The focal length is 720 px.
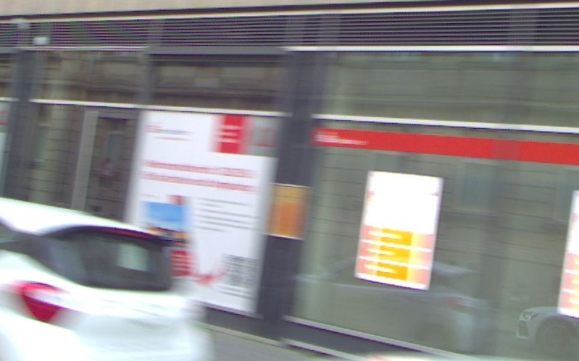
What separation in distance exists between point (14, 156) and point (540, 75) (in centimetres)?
791

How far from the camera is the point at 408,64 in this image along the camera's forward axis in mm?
8605

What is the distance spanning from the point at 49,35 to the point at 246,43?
12.3 feet

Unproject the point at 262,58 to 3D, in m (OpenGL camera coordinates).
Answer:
(-0.32, 1.43, -8.94)

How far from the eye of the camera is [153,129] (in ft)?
32.6

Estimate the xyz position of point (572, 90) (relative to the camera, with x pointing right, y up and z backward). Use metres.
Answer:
(3.07, 0.94, -7.69)

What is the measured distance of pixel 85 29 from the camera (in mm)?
10963

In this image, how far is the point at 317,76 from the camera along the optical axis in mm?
8670

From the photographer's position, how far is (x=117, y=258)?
4.68 m

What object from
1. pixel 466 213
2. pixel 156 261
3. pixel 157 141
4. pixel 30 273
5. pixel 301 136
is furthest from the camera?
pixel 157 141

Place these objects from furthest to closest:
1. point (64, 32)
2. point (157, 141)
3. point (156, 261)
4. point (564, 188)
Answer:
1. point (64, 32)
2. point (157, 141)
3. point (564, 188)
4. point (156, 261)

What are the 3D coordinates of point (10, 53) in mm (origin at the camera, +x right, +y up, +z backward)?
(-4385, 1923, -11597)

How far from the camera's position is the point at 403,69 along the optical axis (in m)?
8.78

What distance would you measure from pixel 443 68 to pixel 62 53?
632 centimetres

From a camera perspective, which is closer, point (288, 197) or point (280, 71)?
point (288, 197)

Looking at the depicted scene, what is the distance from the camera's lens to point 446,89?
8.50m

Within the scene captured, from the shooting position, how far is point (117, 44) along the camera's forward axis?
10.5m

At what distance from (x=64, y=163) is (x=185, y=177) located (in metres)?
2.33

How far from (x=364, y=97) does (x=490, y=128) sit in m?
2.04

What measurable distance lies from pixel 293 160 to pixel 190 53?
211cm

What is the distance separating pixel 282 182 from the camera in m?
8.72

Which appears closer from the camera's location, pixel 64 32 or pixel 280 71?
pixel 280 71

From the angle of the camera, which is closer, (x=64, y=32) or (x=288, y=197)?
(x=288, y=197)
